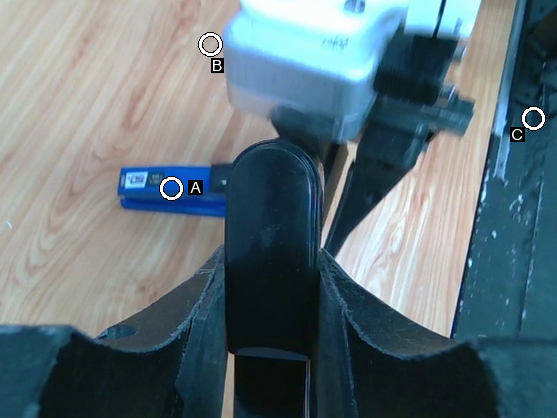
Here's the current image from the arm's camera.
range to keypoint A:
33.1 centimeters
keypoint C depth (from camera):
46.6 centimeters
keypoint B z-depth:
43.1 centimeters
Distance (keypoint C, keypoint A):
41.8 centimeters
